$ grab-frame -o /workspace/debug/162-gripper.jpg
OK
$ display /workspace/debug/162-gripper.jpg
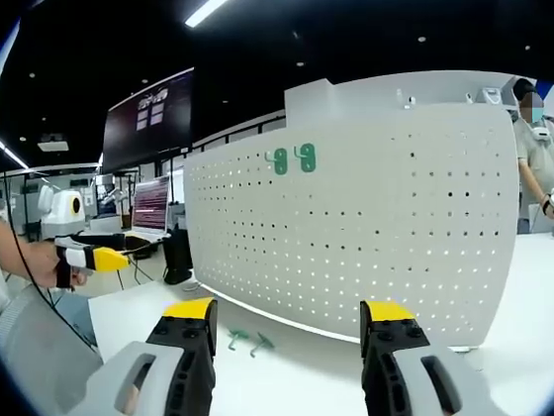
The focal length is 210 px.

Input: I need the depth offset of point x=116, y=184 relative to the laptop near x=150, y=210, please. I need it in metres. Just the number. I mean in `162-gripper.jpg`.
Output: 3.336
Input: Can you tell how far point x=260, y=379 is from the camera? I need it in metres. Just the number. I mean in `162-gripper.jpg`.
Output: 0.231
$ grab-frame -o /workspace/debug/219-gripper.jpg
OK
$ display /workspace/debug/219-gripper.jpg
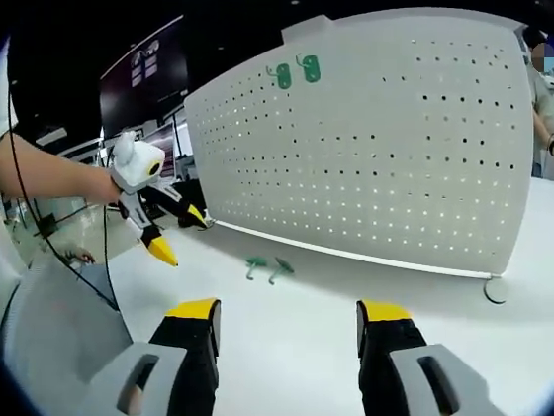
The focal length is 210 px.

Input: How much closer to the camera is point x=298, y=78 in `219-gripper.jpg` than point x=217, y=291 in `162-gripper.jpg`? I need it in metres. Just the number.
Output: 0.238
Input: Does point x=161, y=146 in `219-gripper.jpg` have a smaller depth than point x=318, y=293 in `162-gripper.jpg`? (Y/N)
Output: N
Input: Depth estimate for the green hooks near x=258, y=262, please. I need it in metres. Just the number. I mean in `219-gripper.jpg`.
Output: 0.381
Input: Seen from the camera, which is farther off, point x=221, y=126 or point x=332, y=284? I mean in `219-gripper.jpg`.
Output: point x=221, y=126
